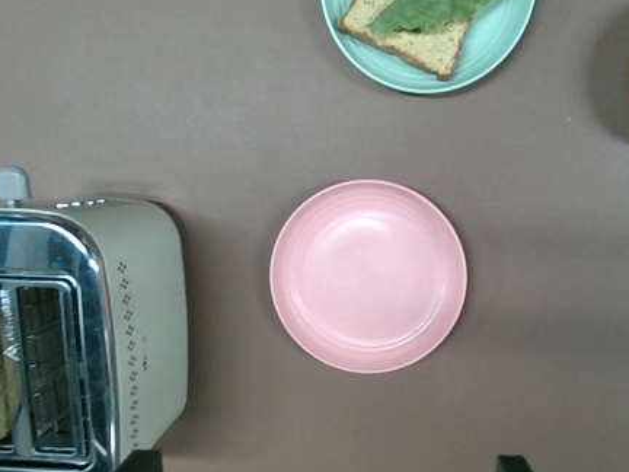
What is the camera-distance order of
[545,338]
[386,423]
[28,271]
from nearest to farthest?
[28,271]
[545,338]
[386,423]

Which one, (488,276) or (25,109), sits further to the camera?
(25,109)

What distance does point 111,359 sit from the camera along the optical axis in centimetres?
45.0

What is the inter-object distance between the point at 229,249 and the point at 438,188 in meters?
0.227

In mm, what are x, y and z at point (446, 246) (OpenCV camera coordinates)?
(134, 11, 565)

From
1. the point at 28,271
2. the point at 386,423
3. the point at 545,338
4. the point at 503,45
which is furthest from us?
the point at 386,423

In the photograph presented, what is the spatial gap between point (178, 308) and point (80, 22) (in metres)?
0.302

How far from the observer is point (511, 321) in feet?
1.872

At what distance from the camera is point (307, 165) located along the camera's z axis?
584 mm

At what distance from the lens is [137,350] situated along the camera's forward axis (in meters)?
0.487

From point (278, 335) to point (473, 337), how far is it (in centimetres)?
20.9

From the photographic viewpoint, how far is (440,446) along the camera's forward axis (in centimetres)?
59.8

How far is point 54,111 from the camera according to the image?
615mm

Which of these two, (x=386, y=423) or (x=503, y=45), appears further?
(x=386, y=423)

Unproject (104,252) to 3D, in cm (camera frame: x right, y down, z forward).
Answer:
(-16.1, 1.4, 44.9)

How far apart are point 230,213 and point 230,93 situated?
12.0cm

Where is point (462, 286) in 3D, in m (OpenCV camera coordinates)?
(0.150, 0.051, 0.562)

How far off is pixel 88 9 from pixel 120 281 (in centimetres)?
30.2

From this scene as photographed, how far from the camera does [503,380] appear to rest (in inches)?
22.80

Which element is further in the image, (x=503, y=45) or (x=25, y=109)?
(x=25, y=109)

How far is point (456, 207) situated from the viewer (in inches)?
22.29

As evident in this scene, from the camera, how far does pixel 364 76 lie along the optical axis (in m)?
0.564

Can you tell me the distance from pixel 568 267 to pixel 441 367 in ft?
0.552
